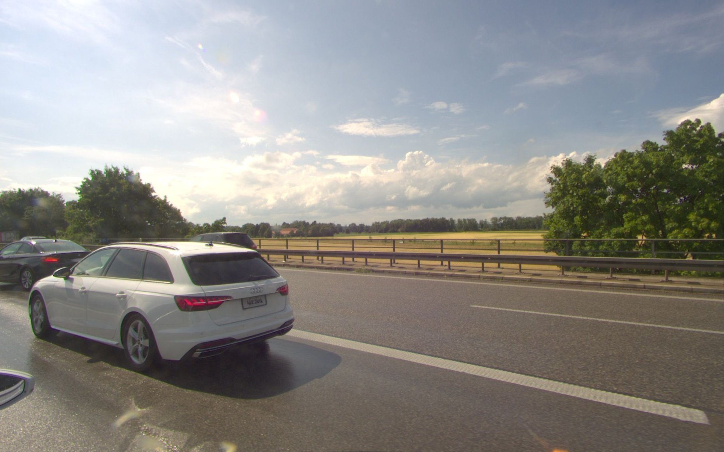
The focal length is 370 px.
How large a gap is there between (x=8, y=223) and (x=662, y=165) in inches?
3092

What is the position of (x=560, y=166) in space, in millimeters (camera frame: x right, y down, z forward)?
(10584, -3414, 19830)

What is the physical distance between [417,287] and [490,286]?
2140mm

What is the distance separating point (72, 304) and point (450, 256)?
1171 centimetres

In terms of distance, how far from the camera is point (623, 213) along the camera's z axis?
699 inches

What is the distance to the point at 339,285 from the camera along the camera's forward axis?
11.1m

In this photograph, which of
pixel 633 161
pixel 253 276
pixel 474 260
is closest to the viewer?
pixel 253 276

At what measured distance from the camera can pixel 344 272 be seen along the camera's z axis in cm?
1498

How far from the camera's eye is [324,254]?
17.8 m

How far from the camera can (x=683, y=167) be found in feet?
60.6

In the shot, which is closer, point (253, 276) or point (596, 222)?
point (253, 276)

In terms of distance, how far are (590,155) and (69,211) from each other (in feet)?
187

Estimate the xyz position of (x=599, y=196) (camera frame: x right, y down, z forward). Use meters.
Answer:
(11.11, -1.63, 17.33)

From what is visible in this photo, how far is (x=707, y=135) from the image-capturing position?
15668 mm

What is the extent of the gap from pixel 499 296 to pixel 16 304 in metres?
11.1

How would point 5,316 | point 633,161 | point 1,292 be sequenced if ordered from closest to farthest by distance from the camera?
point 5,316, point 1,292, point 633,161

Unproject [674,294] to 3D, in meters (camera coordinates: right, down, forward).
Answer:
(7.86, 1.50, 9.33)

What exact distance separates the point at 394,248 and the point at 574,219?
361 inches

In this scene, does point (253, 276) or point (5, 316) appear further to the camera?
point (5, 316)

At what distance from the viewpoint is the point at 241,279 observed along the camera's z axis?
4.23 meters

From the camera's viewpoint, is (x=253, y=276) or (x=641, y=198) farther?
(x=641, y=198)

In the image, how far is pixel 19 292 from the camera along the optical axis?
1014 centimetres

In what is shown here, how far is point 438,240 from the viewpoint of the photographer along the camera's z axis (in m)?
15.7
